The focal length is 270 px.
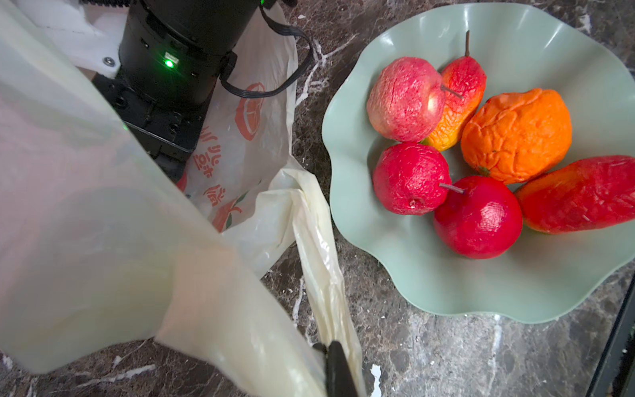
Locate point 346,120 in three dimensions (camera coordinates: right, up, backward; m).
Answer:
(0.024, 0.060, -0.222)

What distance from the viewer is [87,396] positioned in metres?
0.264

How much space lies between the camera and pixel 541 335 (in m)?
0.209

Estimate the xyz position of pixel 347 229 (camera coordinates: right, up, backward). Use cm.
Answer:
(2.3, -2.2, -19.7)

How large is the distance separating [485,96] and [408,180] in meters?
0.120

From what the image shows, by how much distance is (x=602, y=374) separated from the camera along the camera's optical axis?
19.7 centimetres

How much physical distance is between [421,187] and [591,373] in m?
0.193

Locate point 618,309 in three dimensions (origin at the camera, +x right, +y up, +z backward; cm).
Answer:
(24.1, -8.3, -20.4)

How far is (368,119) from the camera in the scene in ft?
0.732

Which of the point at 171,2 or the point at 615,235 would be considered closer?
the point at 171,2

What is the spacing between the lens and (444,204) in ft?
0.677

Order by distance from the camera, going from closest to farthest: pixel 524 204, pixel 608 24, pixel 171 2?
1. pixel 171 2
2. pixel 524 204
3. pixel 608 24

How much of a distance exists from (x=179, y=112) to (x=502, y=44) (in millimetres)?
259

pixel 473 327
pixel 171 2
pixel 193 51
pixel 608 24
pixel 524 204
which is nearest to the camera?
pixel 171 2

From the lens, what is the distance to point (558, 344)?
0.676ft

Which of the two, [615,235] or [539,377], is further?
[539,377]

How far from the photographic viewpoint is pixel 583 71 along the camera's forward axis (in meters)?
0.193

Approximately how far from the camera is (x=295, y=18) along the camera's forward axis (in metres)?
0.314

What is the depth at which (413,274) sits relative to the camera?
189mm

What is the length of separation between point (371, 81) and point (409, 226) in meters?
0.119

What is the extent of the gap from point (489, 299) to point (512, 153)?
0.320 ft

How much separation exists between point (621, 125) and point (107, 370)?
1.550ft

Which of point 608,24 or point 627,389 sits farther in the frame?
point 608,24
